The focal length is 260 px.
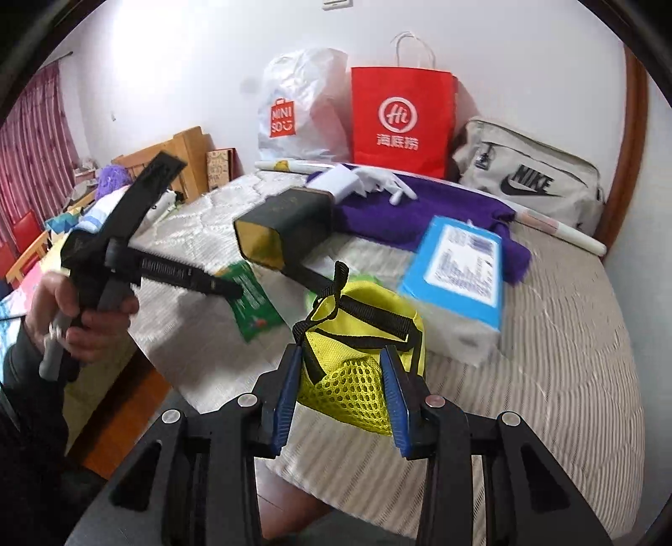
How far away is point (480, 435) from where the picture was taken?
0.202 ft

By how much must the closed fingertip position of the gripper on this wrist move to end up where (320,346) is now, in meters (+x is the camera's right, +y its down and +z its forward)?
(-0.011, -0.009, -0.012)

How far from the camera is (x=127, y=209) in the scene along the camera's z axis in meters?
0.14

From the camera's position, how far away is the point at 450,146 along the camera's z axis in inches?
19.07

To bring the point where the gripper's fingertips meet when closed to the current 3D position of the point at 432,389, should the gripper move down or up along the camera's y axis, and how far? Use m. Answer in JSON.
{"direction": "down", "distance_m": 0.049}

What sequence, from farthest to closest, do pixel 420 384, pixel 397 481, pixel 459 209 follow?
pixel 459 209, pixel 397 481, pixel 420 384

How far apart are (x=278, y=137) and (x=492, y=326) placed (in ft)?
2.04

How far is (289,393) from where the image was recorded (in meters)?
0.09

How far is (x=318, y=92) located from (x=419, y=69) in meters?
0.23

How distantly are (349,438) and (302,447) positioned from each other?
0.04 meters

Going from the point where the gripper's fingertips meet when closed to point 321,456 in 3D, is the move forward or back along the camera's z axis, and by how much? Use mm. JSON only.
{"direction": "forward", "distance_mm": 28}

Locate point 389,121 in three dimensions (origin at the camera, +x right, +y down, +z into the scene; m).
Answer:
(0.106, -0.366, 0.485)

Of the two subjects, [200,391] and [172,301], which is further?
[172,301]

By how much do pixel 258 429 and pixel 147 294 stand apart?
32.7 cm

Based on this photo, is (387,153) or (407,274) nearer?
(407,274)

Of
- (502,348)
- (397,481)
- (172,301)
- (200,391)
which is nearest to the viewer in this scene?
(397,481)

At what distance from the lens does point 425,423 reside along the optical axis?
0.07 metres

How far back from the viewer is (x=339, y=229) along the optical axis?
14.59 inches

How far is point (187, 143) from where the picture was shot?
792mm

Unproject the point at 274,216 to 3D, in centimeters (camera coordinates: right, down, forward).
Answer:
(-7.9, -8.1, 28.6)

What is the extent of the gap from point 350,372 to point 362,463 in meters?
0.10

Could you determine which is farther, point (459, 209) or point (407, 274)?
point (459, 209)

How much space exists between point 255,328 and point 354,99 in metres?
0.54

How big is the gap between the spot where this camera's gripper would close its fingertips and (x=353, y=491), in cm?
10.5

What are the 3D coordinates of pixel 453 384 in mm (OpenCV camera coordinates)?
(95, 83, 195)

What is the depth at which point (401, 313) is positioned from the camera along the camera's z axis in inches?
6.34

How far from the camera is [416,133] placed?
479 mm
